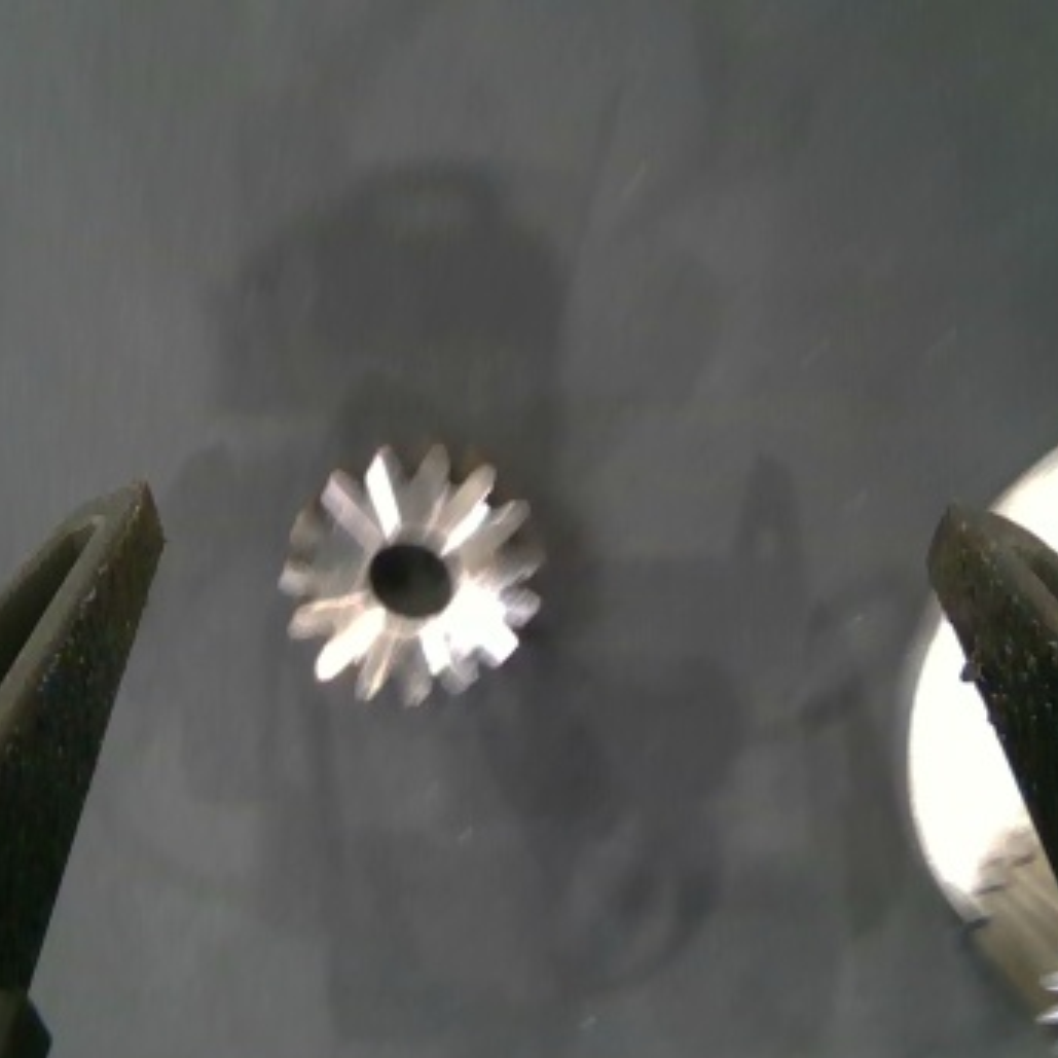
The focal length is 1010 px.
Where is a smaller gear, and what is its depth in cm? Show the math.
Position in the image: (411, 578)
Endpoints: (285, 576), (529, 576)
Size in pixels = 529 - 285 = 244 px
Real size ≈ 4.0 cm
Distance from the camera = focal length * real size / size in pixels = 1010 * 4.0 / 244 = 16.6 cm
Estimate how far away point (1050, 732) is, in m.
0.100
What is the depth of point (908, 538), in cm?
20.1
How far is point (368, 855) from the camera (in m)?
0.207
